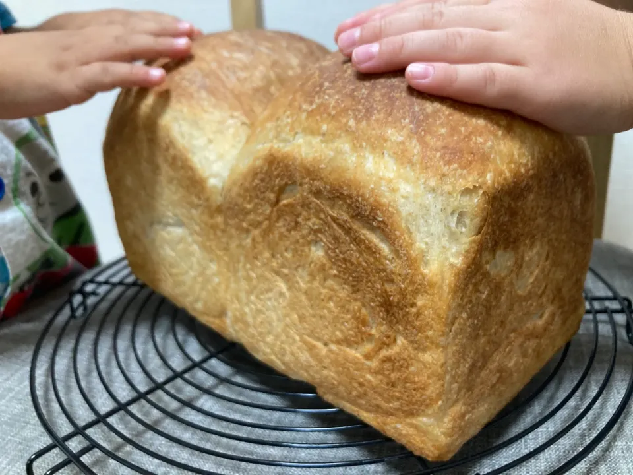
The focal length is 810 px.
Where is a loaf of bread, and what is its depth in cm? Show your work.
Position in the image: (357, 229)
Edge pixels: (113, 117), (575, 331)
Span in pixels = sqrt((575 - 113)^2 + (331 - 117)^2) = 509 px
Real span ≈ 19.0 cm
Distance = focal length * real span / span in pixels = 810 * 19.0 / 509 = 30.2 cm
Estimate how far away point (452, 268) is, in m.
0.275
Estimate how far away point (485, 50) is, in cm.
27.9
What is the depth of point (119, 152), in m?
0.366
